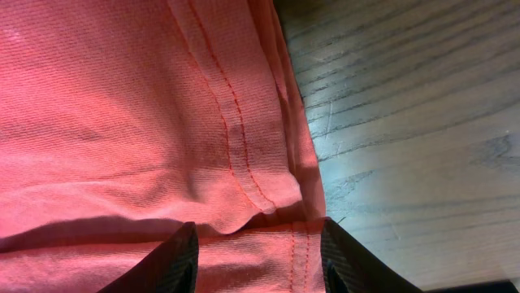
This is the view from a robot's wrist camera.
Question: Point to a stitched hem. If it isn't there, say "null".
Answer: (236, 146)

